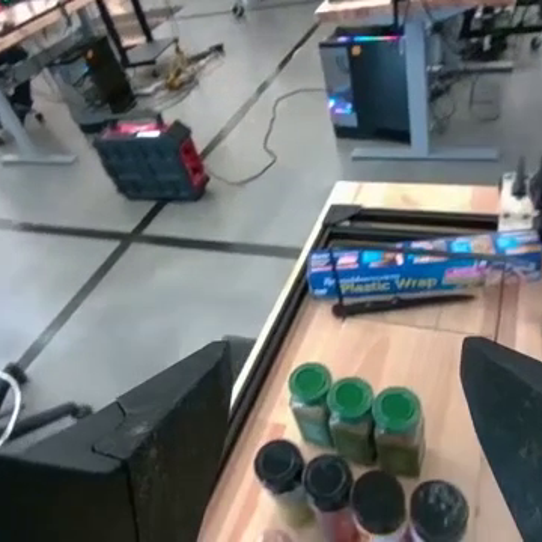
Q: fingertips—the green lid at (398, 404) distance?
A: 365 mm
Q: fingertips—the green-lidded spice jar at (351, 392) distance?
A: 375 mm
